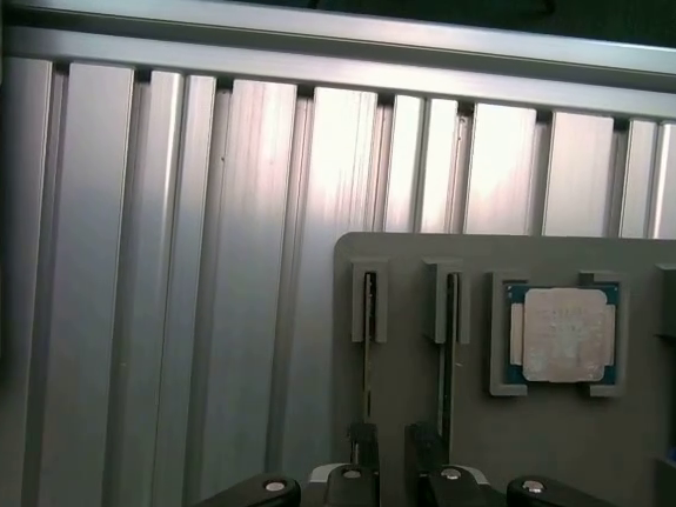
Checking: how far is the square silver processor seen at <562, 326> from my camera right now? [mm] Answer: about 210 mm
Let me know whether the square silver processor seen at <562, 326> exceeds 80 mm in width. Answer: nope
